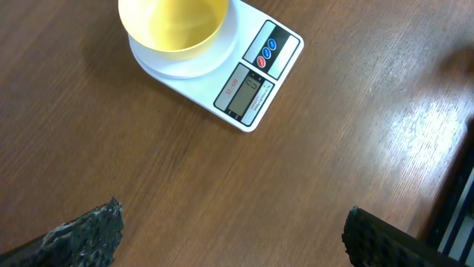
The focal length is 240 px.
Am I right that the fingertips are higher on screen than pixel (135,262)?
Yes.

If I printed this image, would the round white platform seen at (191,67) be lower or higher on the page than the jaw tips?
The round white platform seen at (191,67) is higher in the image.

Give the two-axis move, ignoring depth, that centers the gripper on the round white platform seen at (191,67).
The move is 2.2 inches left and 0.6 inches up.

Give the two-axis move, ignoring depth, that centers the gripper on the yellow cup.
The move is 3.1 inches left and 2.4 inches up.

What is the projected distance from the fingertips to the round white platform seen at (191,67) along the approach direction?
Around 9.2 inches to go.

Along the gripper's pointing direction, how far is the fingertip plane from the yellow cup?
That'd be 10.2 inches.

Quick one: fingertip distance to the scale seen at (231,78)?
It's 9.4 inches.

